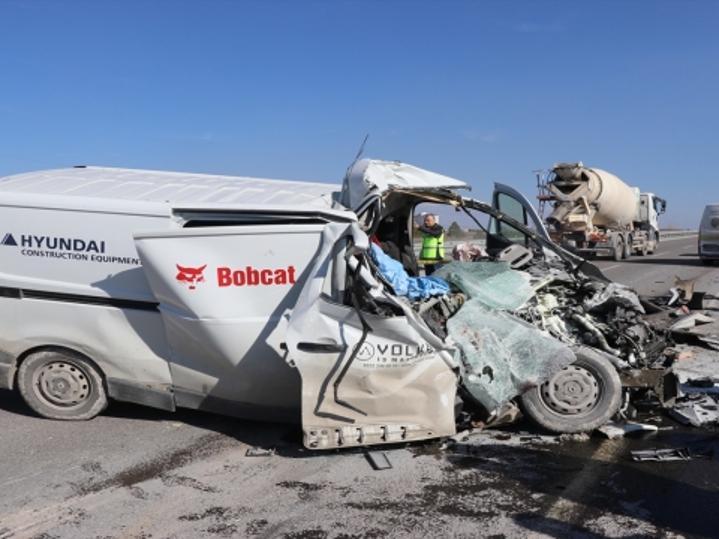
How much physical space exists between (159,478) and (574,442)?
2.89m

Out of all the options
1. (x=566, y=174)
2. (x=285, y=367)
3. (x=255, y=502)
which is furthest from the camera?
(x=566, y=174)

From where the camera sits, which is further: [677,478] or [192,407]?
[192,407]

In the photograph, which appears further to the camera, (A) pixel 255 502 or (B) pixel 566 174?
(B) pixel 566 174

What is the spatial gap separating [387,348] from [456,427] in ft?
2.78

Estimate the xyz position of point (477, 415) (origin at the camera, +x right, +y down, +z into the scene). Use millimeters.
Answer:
(910, 1129, 5347)

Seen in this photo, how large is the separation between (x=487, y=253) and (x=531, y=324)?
1.81 meters

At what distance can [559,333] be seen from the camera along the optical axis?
5382 millimetres

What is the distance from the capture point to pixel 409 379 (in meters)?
4.82

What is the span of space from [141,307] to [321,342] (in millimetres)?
1528

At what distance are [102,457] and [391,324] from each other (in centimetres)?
218

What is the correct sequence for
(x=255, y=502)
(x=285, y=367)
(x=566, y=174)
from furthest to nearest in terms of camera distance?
(x=566, y=174)
(x=285, y=367)
(x=255, y=502)

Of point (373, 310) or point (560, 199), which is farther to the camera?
point (560, 199)

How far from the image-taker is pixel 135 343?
17.8 feet

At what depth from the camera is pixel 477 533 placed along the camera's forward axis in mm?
3655

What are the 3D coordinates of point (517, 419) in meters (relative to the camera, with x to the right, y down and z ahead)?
(1.24, 1.18, 5.42)

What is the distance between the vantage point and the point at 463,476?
4.44 m

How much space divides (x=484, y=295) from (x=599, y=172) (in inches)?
782

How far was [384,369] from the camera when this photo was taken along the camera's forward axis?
479 cm

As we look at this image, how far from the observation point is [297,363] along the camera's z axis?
4.72 metres

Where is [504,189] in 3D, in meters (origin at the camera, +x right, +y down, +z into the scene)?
(1.52, -0.84, 7.24)

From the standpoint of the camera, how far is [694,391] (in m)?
6.30

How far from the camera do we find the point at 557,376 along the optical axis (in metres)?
5.18
